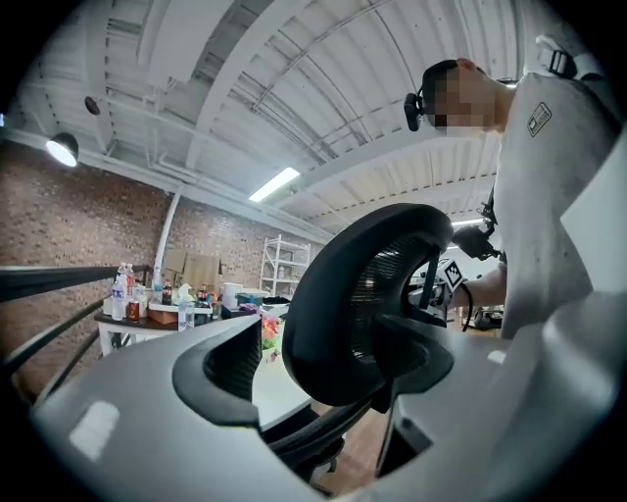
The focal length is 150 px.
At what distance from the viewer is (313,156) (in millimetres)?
2240

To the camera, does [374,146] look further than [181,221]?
No

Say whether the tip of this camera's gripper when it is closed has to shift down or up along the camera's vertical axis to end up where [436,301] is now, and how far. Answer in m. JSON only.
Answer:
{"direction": "down", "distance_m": 0.073}

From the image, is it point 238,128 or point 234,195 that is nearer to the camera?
point 238,128

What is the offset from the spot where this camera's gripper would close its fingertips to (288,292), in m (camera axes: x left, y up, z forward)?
(0.779, -1.229, 3.944)

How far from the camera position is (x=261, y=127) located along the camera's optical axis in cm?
167.7

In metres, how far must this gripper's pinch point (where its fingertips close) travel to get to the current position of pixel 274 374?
0.50

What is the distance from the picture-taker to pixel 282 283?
12.912 feet

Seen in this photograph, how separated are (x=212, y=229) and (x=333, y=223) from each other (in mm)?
3166

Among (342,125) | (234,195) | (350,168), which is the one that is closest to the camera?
(342,125)

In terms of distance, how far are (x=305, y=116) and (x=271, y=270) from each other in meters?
3.32

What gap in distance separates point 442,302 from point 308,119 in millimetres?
2255

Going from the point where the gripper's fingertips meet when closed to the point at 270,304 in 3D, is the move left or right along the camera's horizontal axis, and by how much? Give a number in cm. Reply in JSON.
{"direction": "left", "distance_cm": 56.1}

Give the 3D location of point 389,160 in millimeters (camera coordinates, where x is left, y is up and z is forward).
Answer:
(-1036, 1228, 1779)

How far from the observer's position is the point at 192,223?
241.1 centimetres

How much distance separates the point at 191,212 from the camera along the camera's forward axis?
7.874 ft

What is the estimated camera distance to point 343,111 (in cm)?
142.1

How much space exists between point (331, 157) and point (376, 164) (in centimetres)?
76.3

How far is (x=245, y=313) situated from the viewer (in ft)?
3.20

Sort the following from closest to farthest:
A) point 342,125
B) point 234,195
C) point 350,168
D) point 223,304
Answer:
1. point 223,304
2. point 342,125
3. point 350,168
4. point 234,195

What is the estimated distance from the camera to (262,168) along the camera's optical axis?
2535mm

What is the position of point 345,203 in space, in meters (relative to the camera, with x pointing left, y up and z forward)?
(-0.771, 1.150, 3.722)

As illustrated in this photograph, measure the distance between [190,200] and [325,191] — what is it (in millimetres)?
2908

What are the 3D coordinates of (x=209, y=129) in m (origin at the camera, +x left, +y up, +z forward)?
(1.551, 1.716, 1.530)

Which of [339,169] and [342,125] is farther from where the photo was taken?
[339,169]

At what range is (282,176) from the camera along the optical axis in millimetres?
1899

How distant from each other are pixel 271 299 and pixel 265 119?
7.951ft
